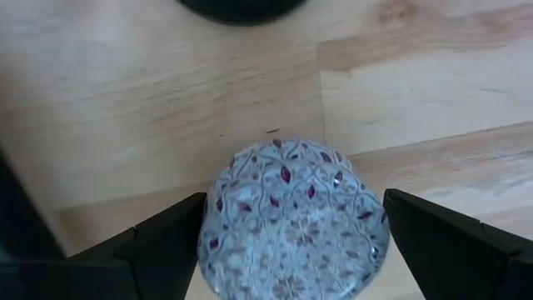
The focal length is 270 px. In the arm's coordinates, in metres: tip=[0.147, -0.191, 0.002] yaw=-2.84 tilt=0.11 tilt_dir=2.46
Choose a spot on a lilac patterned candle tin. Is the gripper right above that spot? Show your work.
Lilac patterned candle tin: at (293, 244)
Going straight down, the gripper lands at: (293, 199)
Error right in the picture ~ -0.004 m
Error up in the picture ~ 0.002 m
Picture right, in the arm's axes = (cos(yaw), sin(yaw)) = (cos(-2.84), sin(-2.84)) = (-0.955, -0.297)
Picture up, in the arm's axes = (-sin(yaw), cos(yaw)) = (0.297, -0.955)
Move = error right * picture right + error up * picture up = -0.004 * (-0.955, -0.297) + 0.002 * (0.297, -0.955) = (0.004, -0.001) m
New position = tip + move = (0.147, -0.191) + (0.004, -0.001) = (0.151, -0.192) m
Distance to move = sqrt(0.004**2 + (-0.001)**2) = 0.004 m
Lined up (within 0.02 m)? 0.004 < 0.02, so yes
